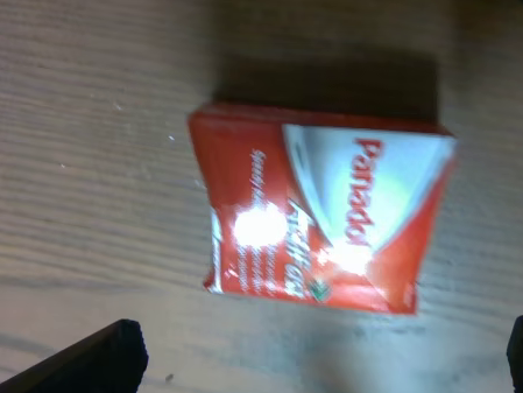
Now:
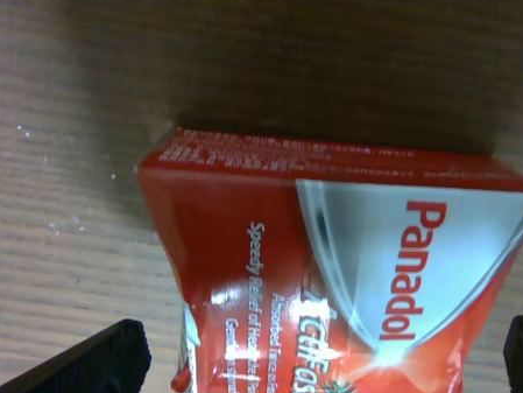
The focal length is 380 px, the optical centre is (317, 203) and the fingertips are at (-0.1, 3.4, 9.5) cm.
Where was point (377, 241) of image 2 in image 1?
[336, 166]
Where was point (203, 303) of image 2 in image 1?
[224, 206]
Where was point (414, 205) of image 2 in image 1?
[359, 141]
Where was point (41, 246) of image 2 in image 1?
[120, 190]
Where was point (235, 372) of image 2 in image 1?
[245, 265]
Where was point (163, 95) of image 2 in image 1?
[207, 80]
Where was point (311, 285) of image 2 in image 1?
[294, 197]
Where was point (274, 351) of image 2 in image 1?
[271, 249]
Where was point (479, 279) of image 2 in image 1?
[412, 200]
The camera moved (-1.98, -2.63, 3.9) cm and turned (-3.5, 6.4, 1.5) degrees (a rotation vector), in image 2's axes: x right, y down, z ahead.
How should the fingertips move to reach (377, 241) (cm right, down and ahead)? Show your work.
In image 1: (336, 166)
Lens distortion: small
With the camera's turn undone = (336, 166) rotated by (3.5, -6.4, -1.5) degrees = (292, 142)
Shift in y = 142 - 241 = -99 px
Pixels from centre = 142 - 203 = -61 px
Depth = (focal length * move down - pixels from centre * move ahead) / shift = (380 * (-2.63) - (-61) * 3.9) / (-99) = (-999.4 - (-237.9)) / (-99) = -761.5 / (-99) = 7.7 cm
Right of the camera = (x - centre x) * depth / focal length = (377 - 317) * 7.7 / 380 = 1.2 cm
Down from the camera = (y - centre y) * depth / focal length = (241 - 203) * 7.7 / 380 = 0.8 cm
From the fingertips = (right, down, depth) - fingertips = (1.2, 0.8, 7.7) - (-0.1, 3.4, 9.5) = (1.3, -2.6, -1.8) cm
Between the fingers? no
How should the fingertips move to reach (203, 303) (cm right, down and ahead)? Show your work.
In image 1: (224, 206)
Lens distortion: small
With the camera's turn undone = (224, 206) rotated by (3.5, -6.4, -1.5) degrees = (177, 186)
Shift in y = 186 - 303 = -117 px
Pixels from centre = 186 - 203 = -17 px
Depth = (focal length * move down - pixels from centre * move ahead) / shift = (380 * (-2.63) - (-17) * 3.9) / (-117) = (-999.4 - (-66.3)) / (-117) = -933.1 / (-117) = 8.0 cm
Right of the camera = (x - centre x) * depth / focal length = (203 - 317) * 8.0 / 380 = -2.4 cm
Down from the camera = (y - centre y) * depth / focal length = (303 - 203) * 8.0 / 380 = 2.1 cm
From the fingertips = (right, down, depth) - fingertips = (-2.4, 2.1, 8.0) - (-0.1, 3.4, 9.5) = (-2.3, -1.3, -1.5) cm
Between the fingers? maybe
